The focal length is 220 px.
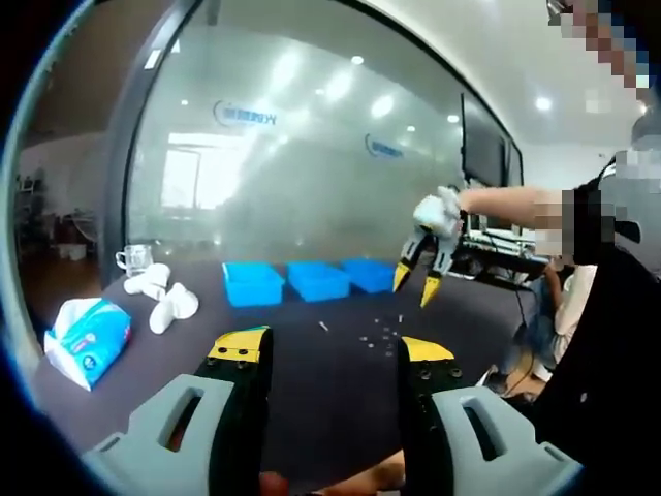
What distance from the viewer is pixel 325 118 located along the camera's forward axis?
0.793 meters

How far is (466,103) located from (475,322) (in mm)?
918

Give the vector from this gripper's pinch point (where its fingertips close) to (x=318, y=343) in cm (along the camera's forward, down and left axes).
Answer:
(21.2, 11.7, 2.8)

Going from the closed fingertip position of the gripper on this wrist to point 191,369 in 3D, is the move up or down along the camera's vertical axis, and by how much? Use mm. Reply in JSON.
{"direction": "down", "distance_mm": 117}

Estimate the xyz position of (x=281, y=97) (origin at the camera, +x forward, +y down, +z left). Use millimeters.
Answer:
(695, -564, 216)

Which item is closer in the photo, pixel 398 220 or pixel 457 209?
pixel 457 209

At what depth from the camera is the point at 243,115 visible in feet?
2.105

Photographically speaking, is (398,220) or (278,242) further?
(398,220)

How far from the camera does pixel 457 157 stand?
1248mm

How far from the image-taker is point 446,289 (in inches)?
26.18

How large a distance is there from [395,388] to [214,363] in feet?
0.790

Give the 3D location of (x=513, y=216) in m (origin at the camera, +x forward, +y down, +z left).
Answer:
(0.321, -0.052, -0.345)

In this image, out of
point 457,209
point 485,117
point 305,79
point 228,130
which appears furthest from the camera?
point 485,117

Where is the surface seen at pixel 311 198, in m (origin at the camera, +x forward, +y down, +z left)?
(0.814, -0.167, 0.097)

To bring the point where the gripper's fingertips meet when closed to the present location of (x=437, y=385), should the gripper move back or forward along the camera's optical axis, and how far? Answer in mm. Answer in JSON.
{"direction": "back", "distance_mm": 63}

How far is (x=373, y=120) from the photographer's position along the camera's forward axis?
0.901 m

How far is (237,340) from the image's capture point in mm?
88

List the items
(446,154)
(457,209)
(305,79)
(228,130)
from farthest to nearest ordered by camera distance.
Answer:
(446,154)
(305,79)
(228,130)
(457,209)

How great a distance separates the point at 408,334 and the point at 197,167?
0.775 metres

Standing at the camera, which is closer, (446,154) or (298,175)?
(298,175)

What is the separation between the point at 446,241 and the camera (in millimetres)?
356

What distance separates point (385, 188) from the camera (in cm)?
97.6

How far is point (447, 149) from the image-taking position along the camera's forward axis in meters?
1.191

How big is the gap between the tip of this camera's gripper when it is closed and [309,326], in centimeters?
29.8

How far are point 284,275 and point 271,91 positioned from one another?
69.6 cm

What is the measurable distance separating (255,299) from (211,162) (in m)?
0.504

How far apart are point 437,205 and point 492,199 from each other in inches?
5.84
